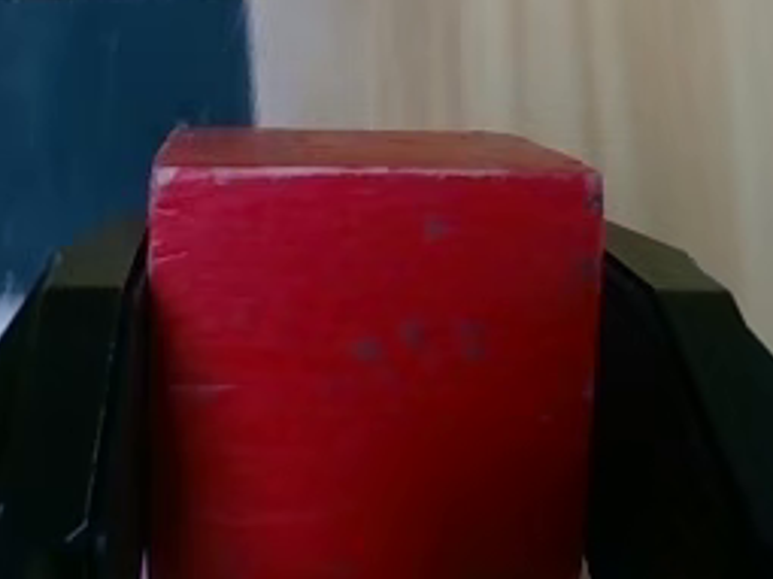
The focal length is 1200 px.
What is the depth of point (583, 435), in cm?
11.3
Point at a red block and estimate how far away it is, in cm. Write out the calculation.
Pixel: (374, 362)
Endpoints: (154, 361), (593, 369)
Span in pixels = √((593 - 154)² + (369 - 361)²) = 439 px
Actual span ≈ 4.1 cm
Depth = focal length · actual span / span in pixels = 1200 · 4.1 / 439 = 11.2 cm
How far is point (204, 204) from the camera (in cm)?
10.8
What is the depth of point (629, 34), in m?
0.20
